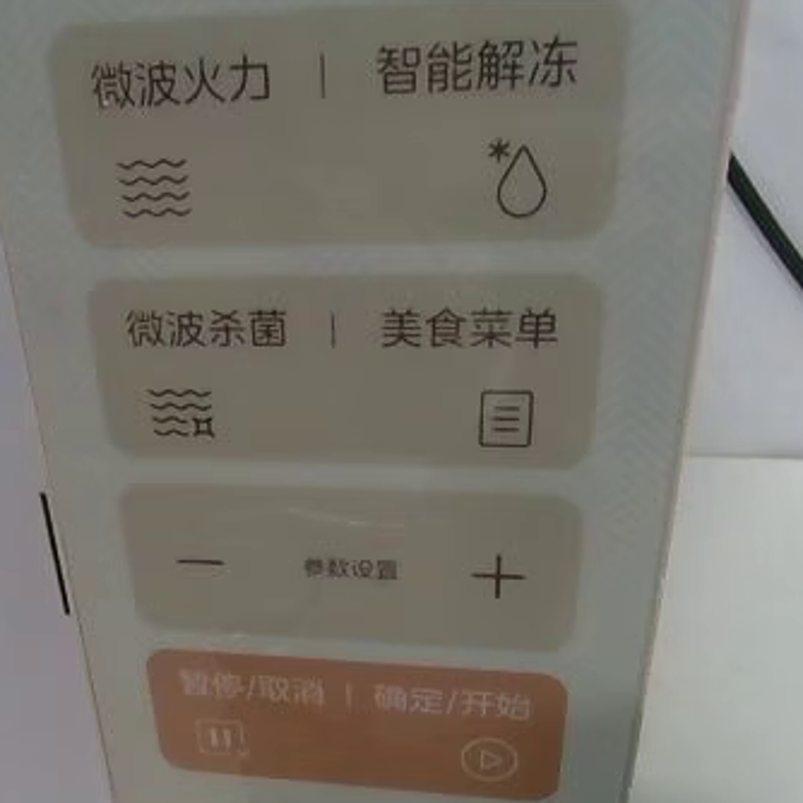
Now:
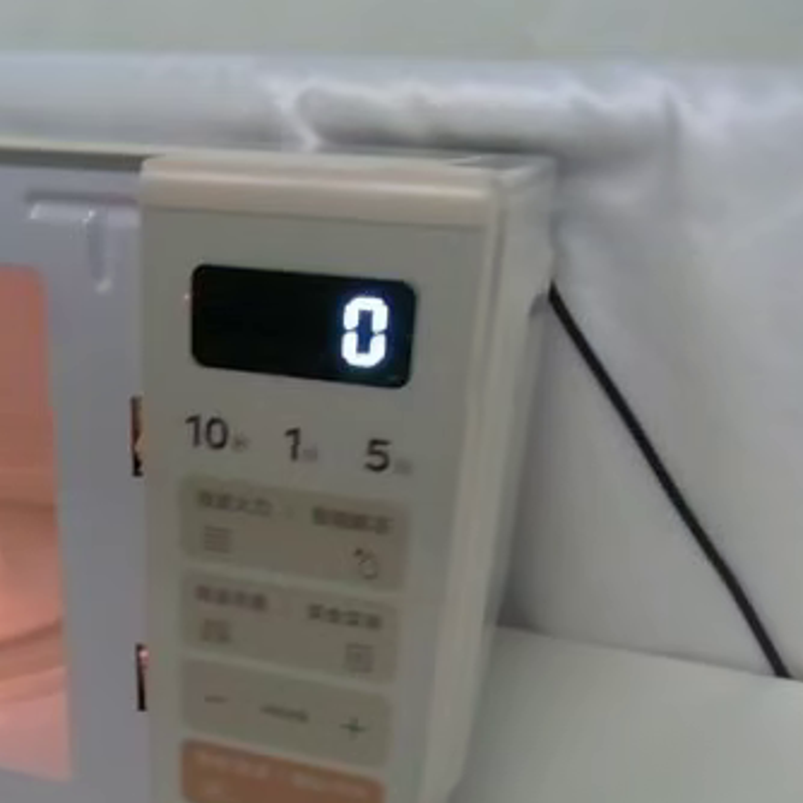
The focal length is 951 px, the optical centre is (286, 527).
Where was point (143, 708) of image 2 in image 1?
[68, 608]
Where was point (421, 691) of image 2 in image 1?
[652, 471]
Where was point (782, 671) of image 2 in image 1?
out of view
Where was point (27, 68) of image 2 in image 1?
out of view
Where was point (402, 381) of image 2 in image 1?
out of view
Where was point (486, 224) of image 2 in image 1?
out of view
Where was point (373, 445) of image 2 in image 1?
out of view
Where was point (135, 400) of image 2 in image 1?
out of view
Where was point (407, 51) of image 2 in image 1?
out of view
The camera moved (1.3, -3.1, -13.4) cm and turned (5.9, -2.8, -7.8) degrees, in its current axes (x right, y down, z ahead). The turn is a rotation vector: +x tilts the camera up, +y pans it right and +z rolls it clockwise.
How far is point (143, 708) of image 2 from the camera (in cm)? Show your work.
Match in image 1: (68, 608)
Lens distortion: small
Without the rotation = (68, 608) rotated by (-5.9, 2.8, 7.8) degrees = (98, 679)
Parallax in x = 98 - 143 = -45 px
Pixels from centre = 98 - 286 = -188 px
Depth = (focal length × move right - pixels from centre × move ahead) / parallax = (951 × 1.3 - (-188) × (-13.4)) / (-45) = (1236.3 - 2519.2) / (-45) = -1282.9 / (-45) = 28.5 cm
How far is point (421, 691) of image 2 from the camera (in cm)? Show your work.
Match in image 1: (652, 471)
Lens distortion: small
Without the rotation = (652, 471) rotated by (-5.9, 2.8, 7.8) degrees = (705, 623)
Parallax in x = 705 - 421 = 284 px
Pixels from centre = 705 - 286 = 419 px
Depth = (focal length × move right - pixels from centre × move ahead) / parallax = (951 × 1.3 - 419 × (-13.4)) / 284 = (1236.3 - (-5614.6)) / 284 = 6850.9 / 284 = 24.1 cm
